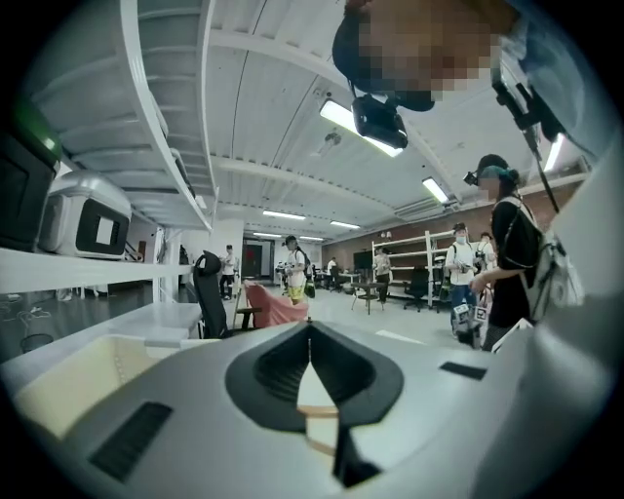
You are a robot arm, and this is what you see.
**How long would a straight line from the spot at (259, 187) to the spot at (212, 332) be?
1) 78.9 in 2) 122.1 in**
2

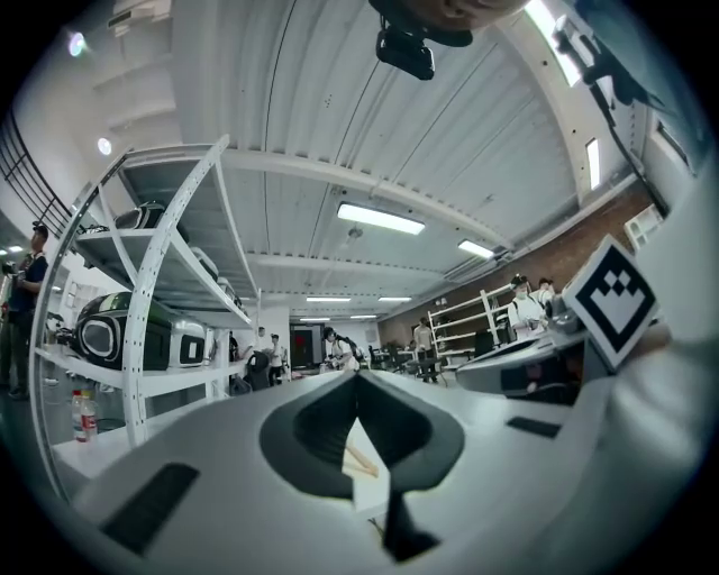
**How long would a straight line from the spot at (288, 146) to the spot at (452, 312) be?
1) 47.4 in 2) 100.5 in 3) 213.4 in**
3

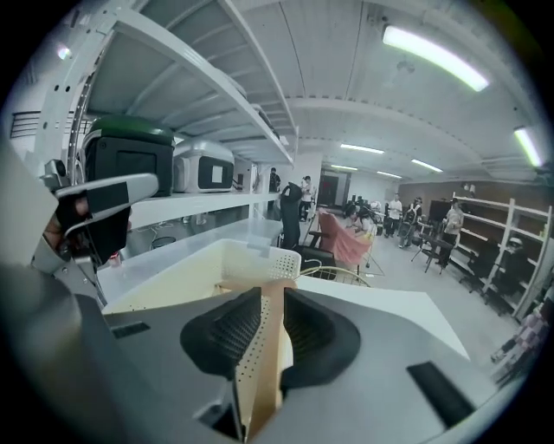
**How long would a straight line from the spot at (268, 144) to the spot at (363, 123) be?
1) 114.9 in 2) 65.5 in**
1

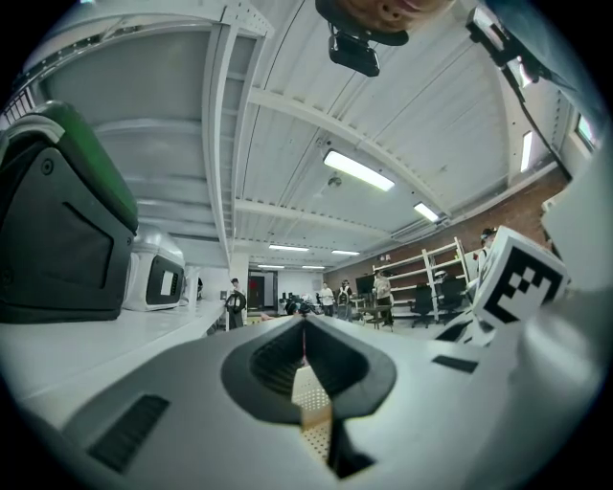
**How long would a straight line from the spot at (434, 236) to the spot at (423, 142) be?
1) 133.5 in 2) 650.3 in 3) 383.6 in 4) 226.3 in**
1

